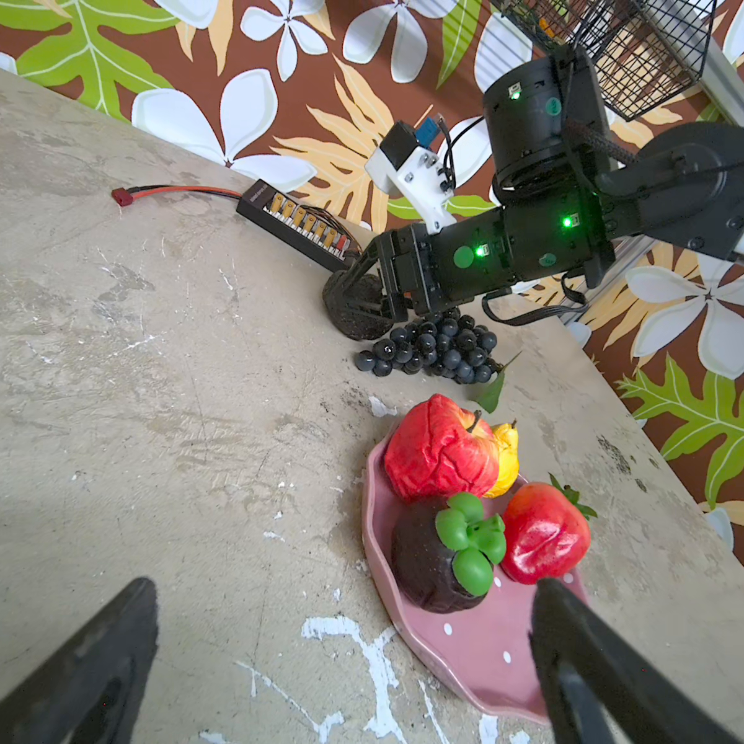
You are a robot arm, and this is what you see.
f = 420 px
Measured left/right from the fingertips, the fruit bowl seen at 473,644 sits 80 millimetres to the right.
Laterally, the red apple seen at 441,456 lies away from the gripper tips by 61 millimetres to the right.
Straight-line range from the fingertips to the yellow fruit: 252 millimetres.
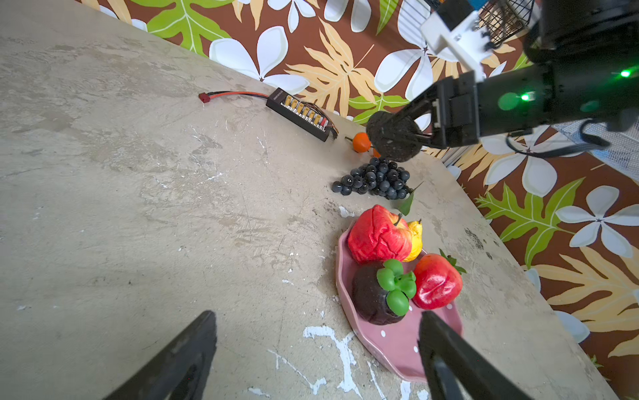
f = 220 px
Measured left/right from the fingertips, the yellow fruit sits 140 millimetres to the right.
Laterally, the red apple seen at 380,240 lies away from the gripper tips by 72 millimetres to the right.
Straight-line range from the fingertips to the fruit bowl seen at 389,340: 196 millimetres.
